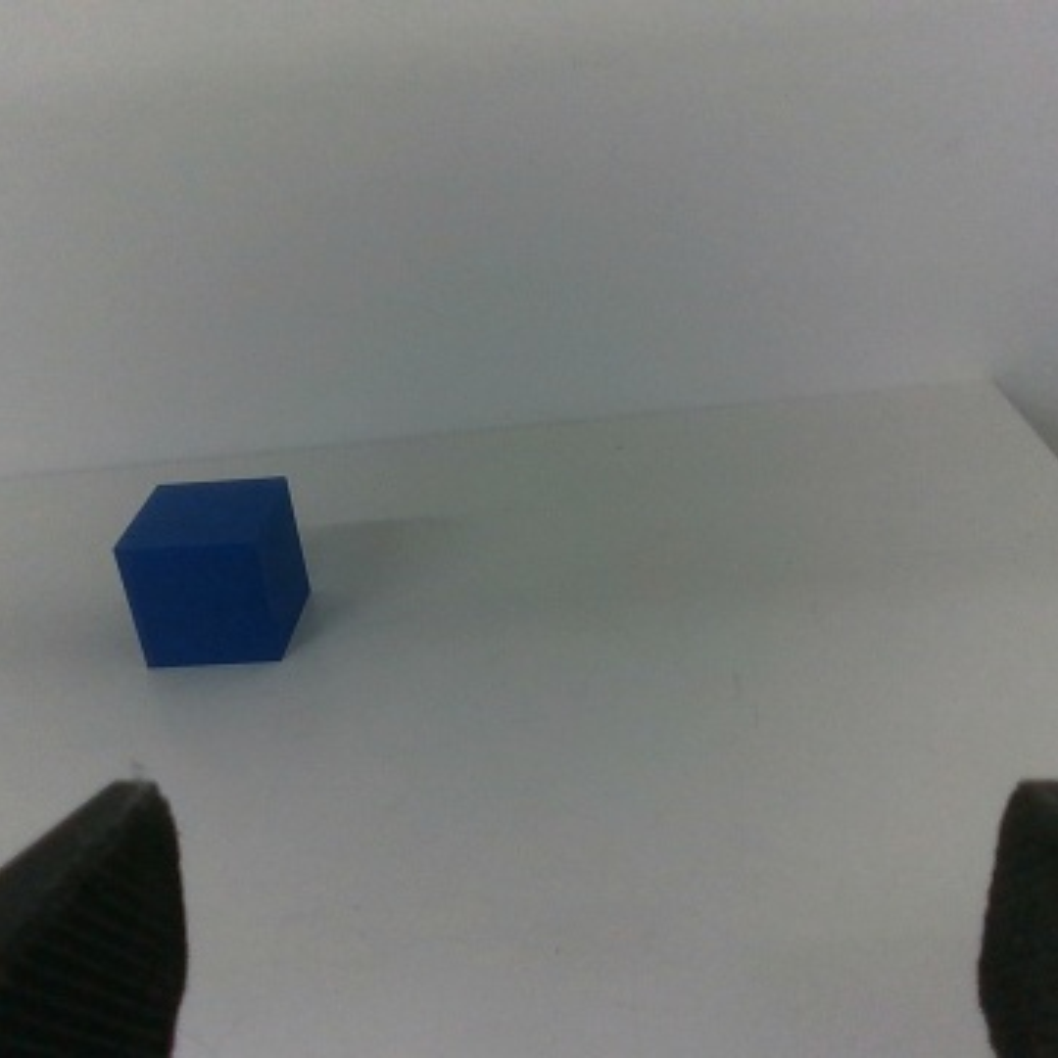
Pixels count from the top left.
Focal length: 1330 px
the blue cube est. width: 7 cm
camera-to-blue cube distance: 46 cm
